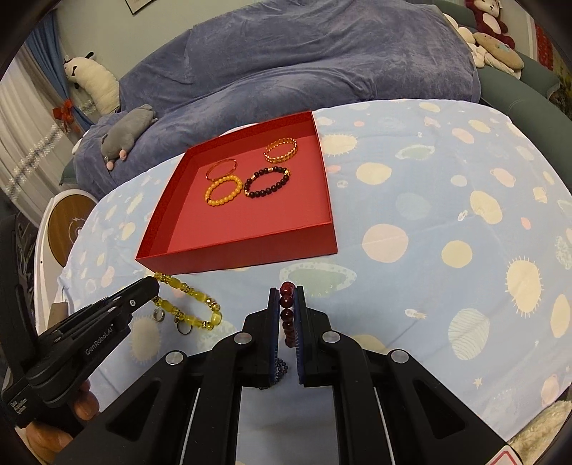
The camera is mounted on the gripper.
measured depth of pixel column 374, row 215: 23.0 centimetres
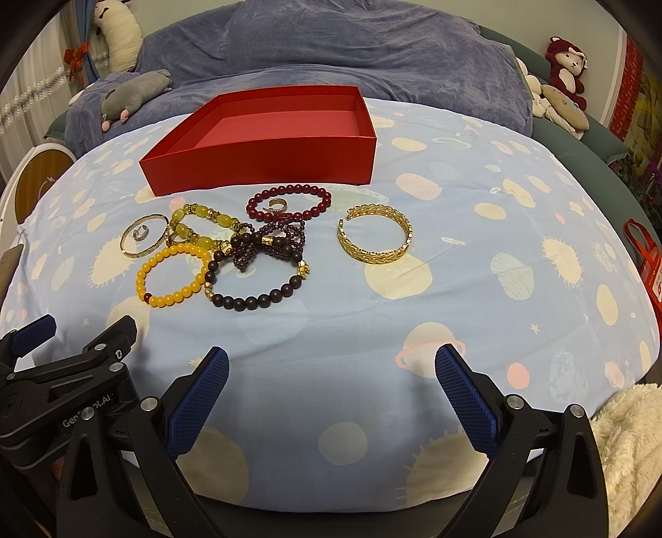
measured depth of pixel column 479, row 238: 19.4 centimetres
